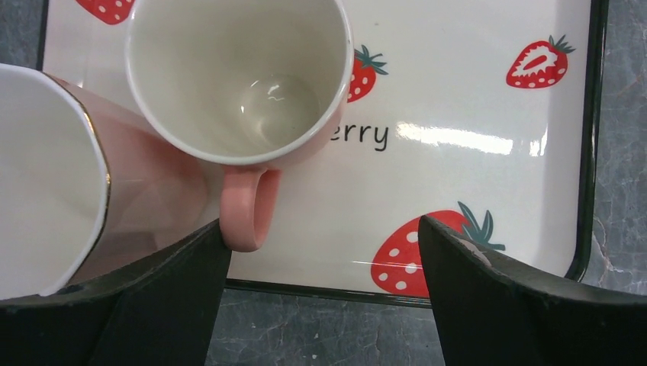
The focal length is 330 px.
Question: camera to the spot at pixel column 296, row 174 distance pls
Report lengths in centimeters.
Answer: approximately 21.7 cm

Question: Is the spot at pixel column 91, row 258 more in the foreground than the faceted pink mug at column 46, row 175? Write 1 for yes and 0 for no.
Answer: 1

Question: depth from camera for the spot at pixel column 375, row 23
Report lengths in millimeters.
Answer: approximately 218 mm

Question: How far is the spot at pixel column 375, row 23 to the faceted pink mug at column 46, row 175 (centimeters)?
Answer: approximately 20.3 cm

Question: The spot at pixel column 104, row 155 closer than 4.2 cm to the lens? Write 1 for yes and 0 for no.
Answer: 0

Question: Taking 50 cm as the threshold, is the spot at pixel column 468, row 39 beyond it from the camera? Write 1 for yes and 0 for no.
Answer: 0

